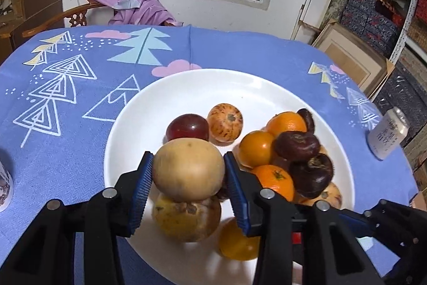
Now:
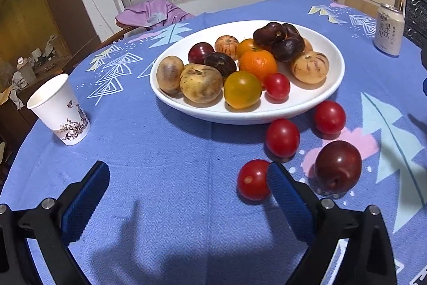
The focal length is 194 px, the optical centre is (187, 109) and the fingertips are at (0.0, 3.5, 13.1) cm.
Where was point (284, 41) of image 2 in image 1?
[315, 172]
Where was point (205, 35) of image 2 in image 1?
[193, 84]
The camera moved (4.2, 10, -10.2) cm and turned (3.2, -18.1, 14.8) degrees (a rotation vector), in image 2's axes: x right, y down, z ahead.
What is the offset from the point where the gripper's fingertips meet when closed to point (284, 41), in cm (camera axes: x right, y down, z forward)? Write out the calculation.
Match in image 1: (315, 172)
Lens distortion: too large to triangulate
Depth ~ 18.4 cm
Right of the camera ~ 10.6 cm
Down from the camera ~ -7.5 cm
Offset = (right, down, depth) - fingertips = (10.6, -7.5, 18.4) - (0.0, 3.5, 13.1) = (10.6, -11.0, 5.3) cm
Between the fingers? no
